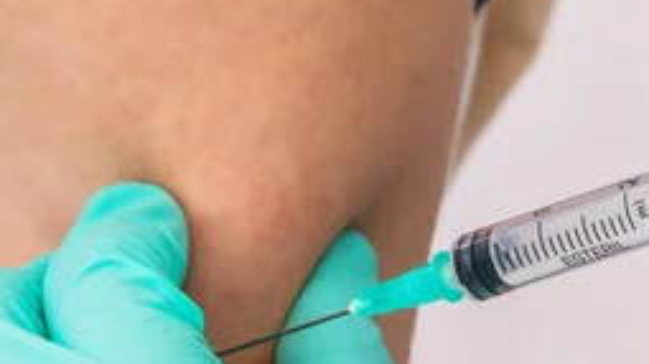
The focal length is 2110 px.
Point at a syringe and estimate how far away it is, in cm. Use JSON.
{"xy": [622, 220], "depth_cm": 31.6}
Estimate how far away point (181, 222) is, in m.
0.296
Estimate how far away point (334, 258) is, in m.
0.308
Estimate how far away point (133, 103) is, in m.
0.297
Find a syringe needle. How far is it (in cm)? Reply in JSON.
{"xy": [283, 334], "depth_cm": 30.3}
